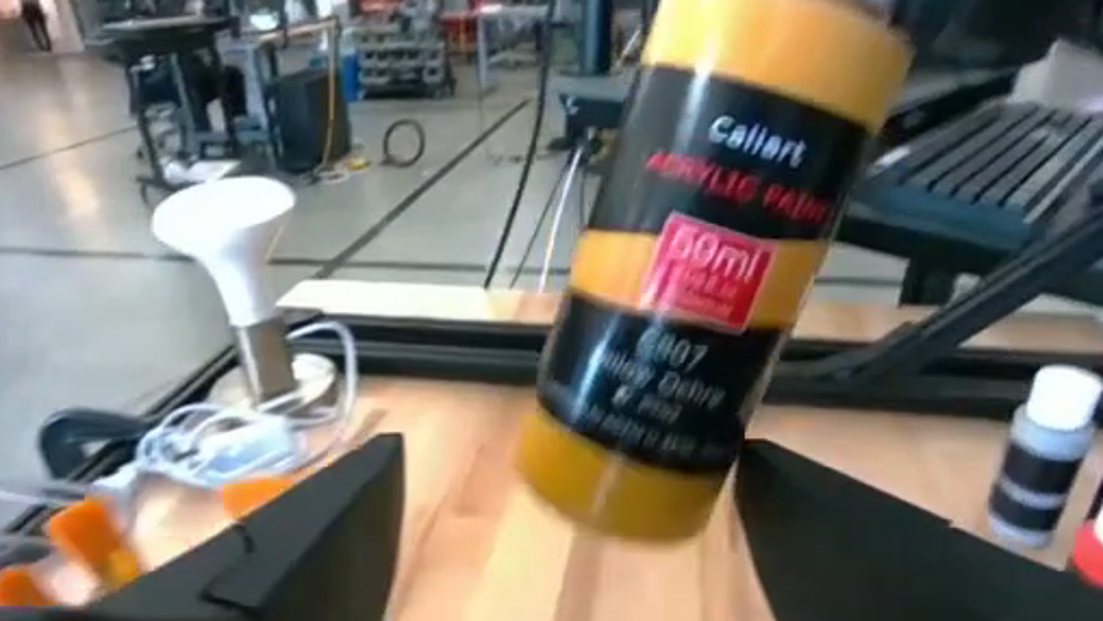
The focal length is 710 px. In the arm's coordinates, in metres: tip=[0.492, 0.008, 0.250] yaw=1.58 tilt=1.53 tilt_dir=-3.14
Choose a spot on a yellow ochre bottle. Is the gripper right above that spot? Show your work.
Yellow ochre bottle: pixel (778, 55)
Going straight down, the gripper lands at: (572, 465)
Offset right in the picture: about 0.023 m
Offset up in the picture: about -0.004 m
Picture right, in the arm's axes = (cos(yaw), sin(yaw)) = (cos(1.58), sin(1.58)) = (-0.009, 1.000)
Picture up, in the arm's axes = (-sin(yaw), cos(yaw)) = (-1.000, -0.009)
Move = offset right * picture right + offset up * picture up = 0.023 * (-0.009, 1.000) + (-0.004) * (-1.000, -0.009) = (0.004, 0.023) m
New position = tip + move = (0.492, 0.008) + (0.004, 0.023) = (0.496, 0.031) m
Length of the move = sqrt(0.004^2 + 0.023^2) = 0.023 m
Lined up (within 0.02 m)? 0.023 >= 0.02, so no
